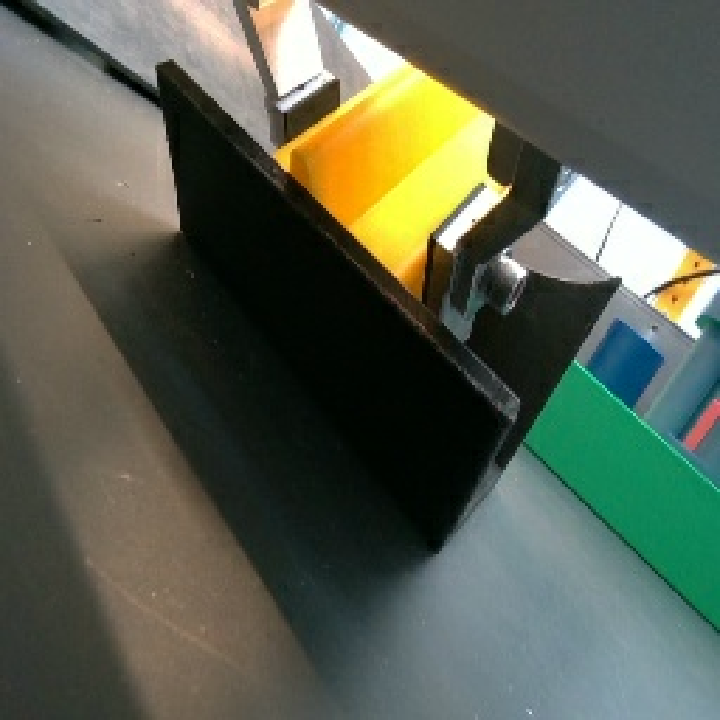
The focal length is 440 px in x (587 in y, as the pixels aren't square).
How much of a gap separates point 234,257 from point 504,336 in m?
0.105

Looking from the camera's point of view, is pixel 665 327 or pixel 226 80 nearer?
pixel 226 80

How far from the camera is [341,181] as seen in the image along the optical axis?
0.118 m

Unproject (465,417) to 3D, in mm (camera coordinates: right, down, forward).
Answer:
(22, 8, 85)

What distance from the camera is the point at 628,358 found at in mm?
409

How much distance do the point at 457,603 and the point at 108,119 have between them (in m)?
0.210

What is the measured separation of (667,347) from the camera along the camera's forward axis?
1.684 ft

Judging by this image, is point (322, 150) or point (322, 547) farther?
point (322, 150)

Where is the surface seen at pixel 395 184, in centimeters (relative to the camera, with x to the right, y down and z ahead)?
(1.3, -3.9, 12.9)

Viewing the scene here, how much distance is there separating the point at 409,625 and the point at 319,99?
0.113 metres

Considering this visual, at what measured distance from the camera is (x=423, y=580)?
9.8 centimetres

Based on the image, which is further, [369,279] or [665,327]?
[665,327]

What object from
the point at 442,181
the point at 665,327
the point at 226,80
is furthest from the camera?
the point at 665,327

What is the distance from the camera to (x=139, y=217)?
0.142 meters

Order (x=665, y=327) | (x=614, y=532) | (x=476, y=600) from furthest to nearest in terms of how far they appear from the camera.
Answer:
(x=665, y=327), (x=614, y=532), (x=476, y=600)

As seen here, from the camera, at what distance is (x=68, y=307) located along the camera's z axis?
3.38 inches

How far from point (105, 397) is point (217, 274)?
7.4 cm

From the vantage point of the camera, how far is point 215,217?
0.430ft

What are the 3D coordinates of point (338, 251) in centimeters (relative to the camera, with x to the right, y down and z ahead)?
(-0.3, -1.8, 9.5)

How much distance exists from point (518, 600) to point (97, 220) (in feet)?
0.462

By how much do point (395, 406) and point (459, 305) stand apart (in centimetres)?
2.5

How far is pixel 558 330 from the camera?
16.3 centimetres

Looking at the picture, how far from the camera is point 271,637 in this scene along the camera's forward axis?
6.2cm
